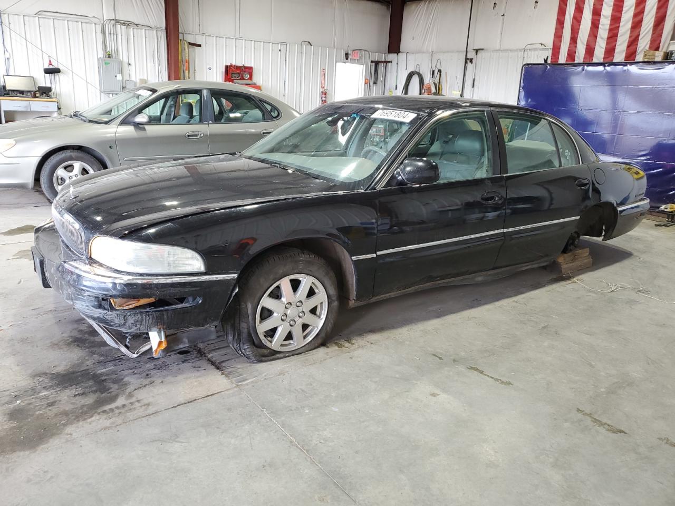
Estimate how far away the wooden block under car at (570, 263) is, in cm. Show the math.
Opposite edges: (553, 269), (591, 255)
Real span: about 36.0 cm
Span in pixels = sqrt((591 - 553)^2 + (269 - 255)^2) = 40 px
Focal length: about 530 px
Distance from the camera = focal length * real span / span in pixels = 530 * 36.0 / 40 = 477.0 cm
